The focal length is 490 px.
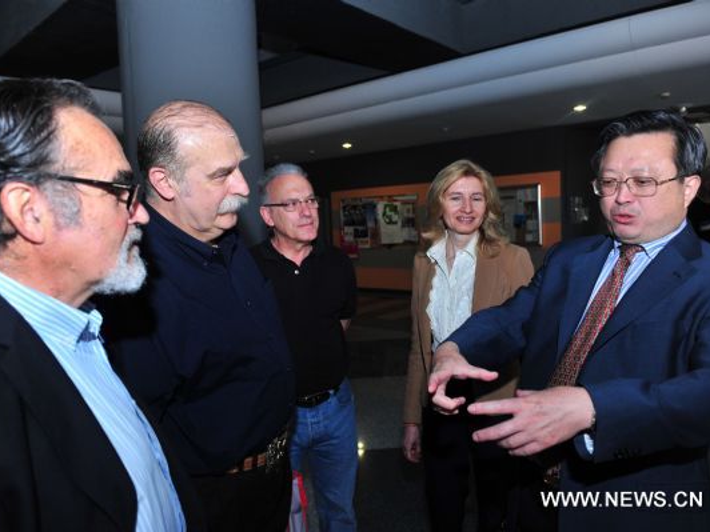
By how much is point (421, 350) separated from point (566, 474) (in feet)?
3.59

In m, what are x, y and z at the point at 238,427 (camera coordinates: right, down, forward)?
(-0.34, 0.47, 1.40)

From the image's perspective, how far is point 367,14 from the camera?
413 centimetres

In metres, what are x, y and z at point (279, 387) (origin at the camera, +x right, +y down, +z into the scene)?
(-0.23, 0.37, 1.49)

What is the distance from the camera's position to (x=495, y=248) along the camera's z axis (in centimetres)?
227

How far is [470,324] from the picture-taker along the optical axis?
1.51 m

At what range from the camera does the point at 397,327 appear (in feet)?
24.3

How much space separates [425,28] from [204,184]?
159 inches

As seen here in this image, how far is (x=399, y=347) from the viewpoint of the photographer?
245 inches

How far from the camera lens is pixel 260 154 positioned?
8.87ft

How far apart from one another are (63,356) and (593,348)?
3.96 feet

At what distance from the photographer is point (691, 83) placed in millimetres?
4990

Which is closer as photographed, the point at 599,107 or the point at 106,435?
the point at 106,435

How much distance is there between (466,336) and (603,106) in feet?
19.1

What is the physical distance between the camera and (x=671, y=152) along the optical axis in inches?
51.0

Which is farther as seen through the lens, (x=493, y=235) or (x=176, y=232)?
(x=493, y=235)

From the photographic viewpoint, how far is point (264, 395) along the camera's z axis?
1.45 m

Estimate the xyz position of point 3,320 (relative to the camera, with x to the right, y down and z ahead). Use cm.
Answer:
(-55, 9, 75)

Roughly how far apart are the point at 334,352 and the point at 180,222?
0.93 meters

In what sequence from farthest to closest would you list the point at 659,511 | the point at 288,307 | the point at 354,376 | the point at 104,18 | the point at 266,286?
the point at 354,376 → the point at 104,18 → the point at 288,307 → the point at 266,286 → the point at 659,511

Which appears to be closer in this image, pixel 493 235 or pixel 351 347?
pixel 493 235

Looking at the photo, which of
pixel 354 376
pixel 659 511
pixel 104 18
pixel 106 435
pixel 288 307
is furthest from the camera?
pixel 354 376

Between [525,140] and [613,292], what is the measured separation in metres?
7.66
